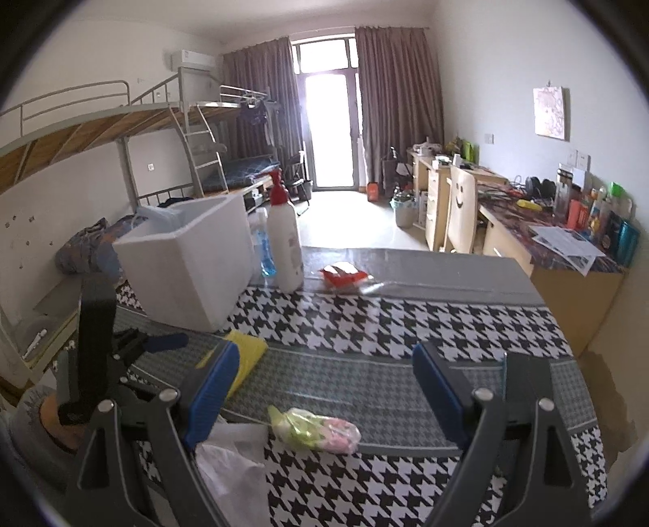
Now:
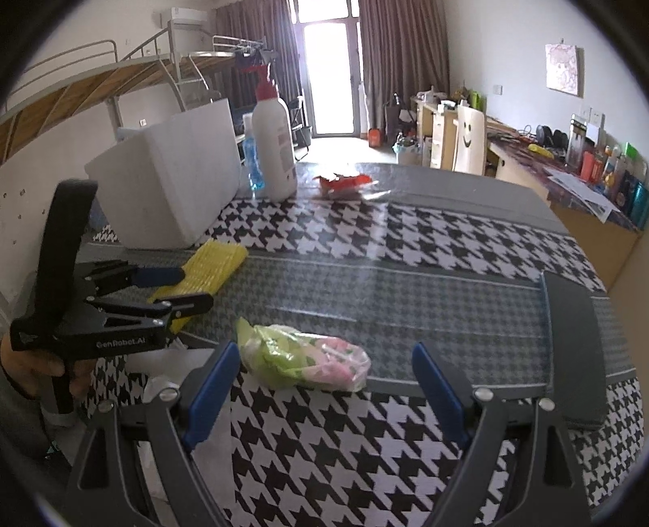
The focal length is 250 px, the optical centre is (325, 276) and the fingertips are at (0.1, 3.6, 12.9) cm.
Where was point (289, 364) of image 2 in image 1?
[308, 439]
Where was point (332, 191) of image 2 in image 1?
[334, 288]
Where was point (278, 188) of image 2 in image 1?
[288, 282]
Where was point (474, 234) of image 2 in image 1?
[451, 323]
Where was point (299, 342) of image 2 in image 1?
[314, 424]
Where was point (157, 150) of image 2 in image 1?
[188, 254]
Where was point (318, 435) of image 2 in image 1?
[326, 481]
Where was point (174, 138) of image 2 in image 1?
[200, 240]
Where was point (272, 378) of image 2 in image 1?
[295, 445]
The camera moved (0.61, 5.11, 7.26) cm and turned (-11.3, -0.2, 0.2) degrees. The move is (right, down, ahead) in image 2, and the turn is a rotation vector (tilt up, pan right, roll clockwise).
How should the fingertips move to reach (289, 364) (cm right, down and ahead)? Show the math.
Same point in image 1: (308, 439)
Lens distortion: large, but it mostly cancels out here
With the camera's turn undone = (308, 439) rotated by (11.3, 0.2, -0.2) degrees = (311, 376)
Parallax in x = 311 - 289 = 22 px
Pixels from centre = 311 - 325 = -14 px
Depth = (focal length * move right - pixels from centre * move ahead) / parallax = (250 * 0.61 - (-14) * 7.26) / 22 = (152.5 - (-101.64)) / 22 = 254.14 / 22 = 11.6 cm
Right of the camera ≈ -1.8 cm
Down from the camera ≈ 4.3 cm
Offset = (right, down, depth) - fingertips = (-1.8, 4.3, 11.6) - (0.1, 3.6, 12.9) = (-1.9, 0.7, -1.3) cm
Between the fingers? yes
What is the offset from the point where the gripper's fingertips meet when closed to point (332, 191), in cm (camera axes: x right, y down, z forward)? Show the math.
Same point in image 1: (334, 288)
Lens distortion: too large to triangulate
Estimated depth ≈ 30.6 cm
Right of the camera ≈ 1.0 cm
Down from the camera ≈ -10.9 cm
Offset = (right, down, depth) - fingertips = (1.0, -10.9, 30.6) - (0.1, 3.6, 12.9) = (0.9, -14.5, 17.7) cm
Between the fingers? no
